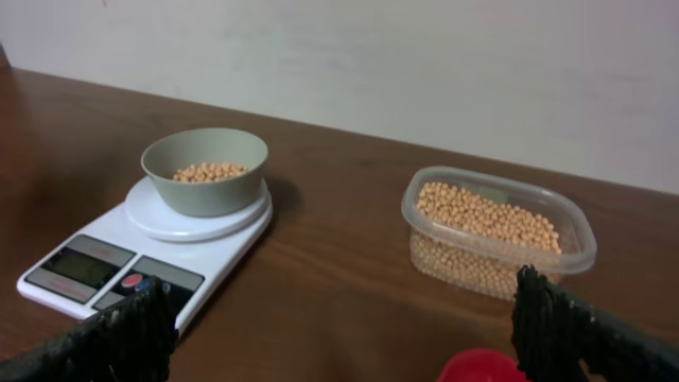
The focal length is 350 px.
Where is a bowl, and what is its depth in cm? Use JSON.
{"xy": [213, 144], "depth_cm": 39.4}
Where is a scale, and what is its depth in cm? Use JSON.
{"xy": [142, 242], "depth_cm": 32.8}
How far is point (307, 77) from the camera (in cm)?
60.0
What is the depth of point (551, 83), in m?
0.49
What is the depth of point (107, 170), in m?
0.49
